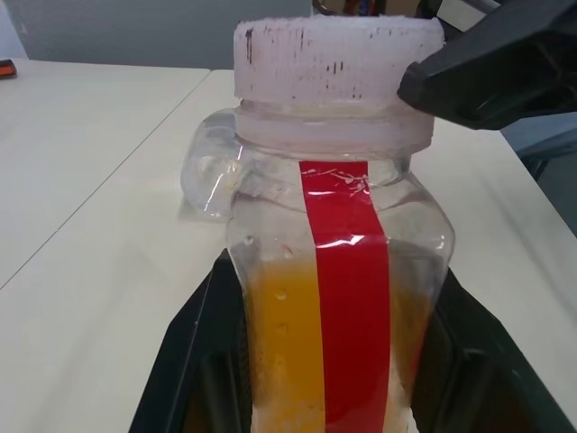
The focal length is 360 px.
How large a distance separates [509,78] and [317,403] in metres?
0.069

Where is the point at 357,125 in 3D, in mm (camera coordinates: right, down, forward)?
(12, -17, 64)

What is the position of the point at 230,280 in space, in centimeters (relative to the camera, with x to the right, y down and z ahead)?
(-1.2, 1.2, 7.0)

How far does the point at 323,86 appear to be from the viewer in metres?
0.061

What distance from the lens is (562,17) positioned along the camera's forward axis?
0.060 meters

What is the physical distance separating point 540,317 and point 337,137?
0.227 metres

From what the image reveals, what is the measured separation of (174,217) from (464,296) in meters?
0.245

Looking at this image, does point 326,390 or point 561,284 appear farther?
point 561,284

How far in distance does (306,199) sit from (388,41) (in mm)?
31

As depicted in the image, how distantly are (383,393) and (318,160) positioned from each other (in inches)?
1.76

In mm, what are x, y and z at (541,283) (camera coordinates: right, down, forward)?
(169, 43, 237)

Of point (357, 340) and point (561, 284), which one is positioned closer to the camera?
point (357, 340)

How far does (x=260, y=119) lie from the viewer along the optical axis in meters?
0.066

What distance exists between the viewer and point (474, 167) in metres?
0.347

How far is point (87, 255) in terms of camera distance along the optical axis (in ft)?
0.814

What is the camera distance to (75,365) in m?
0.185

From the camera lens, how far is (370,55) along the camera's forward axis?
61 mm

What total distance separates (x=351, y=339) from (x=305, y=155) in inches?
1.32

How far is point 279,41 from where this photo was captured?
6.1 cm

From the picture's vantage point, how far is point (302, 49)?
0.197 ft

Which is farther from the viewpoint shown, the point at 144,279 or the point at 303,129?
the point at 144,279
